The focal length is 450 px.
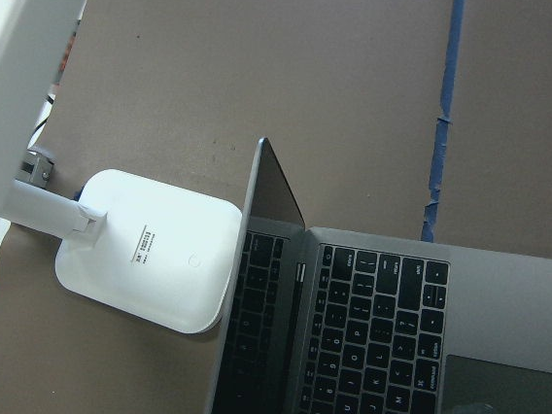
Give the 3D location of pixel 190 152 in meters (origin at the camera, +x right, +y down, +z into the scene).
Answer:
(-0.084, -0.054, 0.444)

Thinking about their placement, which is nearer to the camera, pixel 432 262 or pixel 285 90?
pixel 432 262

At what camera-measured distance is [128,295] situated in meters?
0.400

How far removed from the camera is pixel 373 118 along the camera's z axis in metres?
0.418

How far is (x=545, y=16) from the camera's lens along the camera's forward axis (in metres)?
0.413

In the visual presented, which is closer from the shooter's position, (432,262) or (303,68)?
(432,262)

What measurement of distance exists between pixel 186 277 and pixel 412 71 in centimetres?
28.0

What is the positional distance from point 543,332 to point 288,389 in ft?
0.658

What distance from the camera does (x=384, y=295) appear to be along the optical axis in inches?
14.54

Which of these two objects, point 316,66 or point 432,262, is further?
point 316,66

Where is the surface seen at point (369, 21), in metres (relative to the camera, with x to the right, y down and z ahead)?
(0.092, -0.181, 0.444)

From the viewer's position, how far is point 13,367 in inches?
16.53

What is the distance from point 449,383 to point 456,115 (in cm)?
22.5

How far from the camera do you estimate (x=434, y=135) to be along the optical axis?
0.403m

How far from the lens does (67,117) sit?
0.481m

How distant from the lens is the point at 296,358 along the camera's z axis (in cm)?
37.1

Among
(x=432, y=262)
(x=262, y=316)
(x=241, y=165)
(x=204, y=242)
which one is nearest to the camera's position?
(x=262, y=316)

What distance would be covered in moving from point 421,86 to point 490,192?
11.4cm

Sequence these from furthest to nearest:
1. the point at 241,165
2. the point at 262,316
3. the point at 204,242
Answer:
the point at 241,165, the point at 204,242, the point at 262,316

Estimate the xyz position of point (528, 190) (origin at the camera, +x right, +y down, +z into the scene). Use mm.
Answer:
(209, -13, 377)

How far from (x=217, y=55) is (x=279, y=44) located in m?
0.065

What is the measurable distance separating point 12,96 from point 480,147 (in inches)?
14.04

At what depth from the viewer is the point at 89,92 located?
484mm
